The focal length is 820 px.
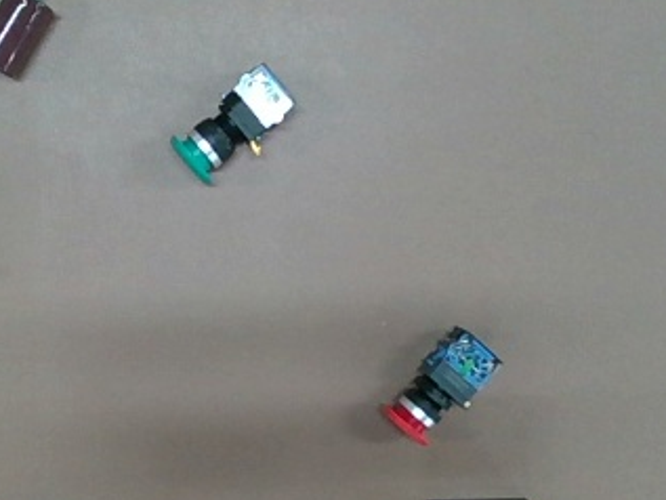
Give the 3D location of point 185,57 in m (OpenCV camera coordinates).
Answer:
(-0.097, -0.126, 0.533)

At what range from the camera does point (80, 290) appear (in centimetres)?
53.9

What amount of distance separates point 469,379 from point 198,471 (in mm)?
197

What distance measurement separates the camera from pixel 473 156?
56.2 cm

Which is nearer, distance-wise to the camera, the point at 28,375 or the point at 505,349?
the point at 28,375

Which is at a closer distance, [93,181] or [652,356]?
[93,181]

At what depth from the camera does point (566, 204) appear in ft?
1.879

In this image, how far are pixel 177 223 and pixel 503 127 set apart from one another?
226mm

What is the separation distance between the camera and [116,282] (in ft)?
1.776

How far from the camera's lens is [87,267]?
0.538 m

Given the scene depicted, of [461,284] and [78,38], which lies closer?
[78,38]

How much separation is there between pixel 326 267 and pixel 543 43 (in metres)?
0.203

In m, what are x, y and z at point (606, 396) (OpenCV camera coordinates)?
(0.189, 0.103, 0.590)

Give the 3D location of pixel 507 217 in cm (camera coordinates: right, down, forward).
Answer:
(11.5, -2.1, 56.9)

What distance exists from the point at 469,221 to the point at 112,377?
266 mm

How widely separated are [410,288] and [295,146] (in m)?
0.125

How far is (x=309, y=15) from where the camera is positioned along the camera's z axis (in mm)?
540

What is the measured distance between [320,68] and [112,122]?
142mm

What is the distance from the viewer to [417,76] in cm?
55.2

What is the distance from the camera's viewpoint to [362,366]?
0.567 m

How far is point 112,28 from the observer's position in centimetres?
52.5
